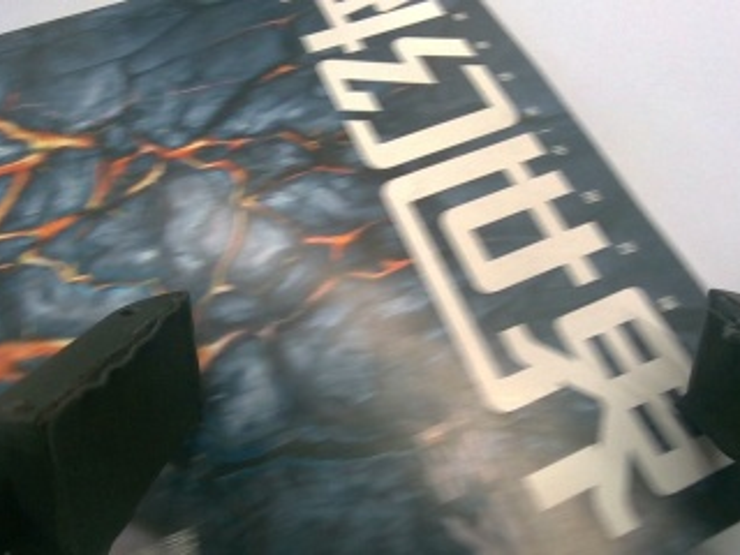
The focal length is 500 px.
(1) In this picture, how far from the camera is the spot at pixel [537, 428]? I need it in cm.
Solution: 8.4 cm
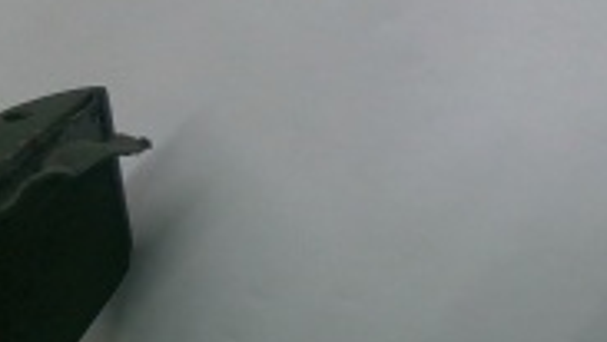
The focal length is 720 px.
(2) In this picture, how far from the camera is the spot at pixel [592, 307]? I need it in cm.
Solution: 9.0 cm
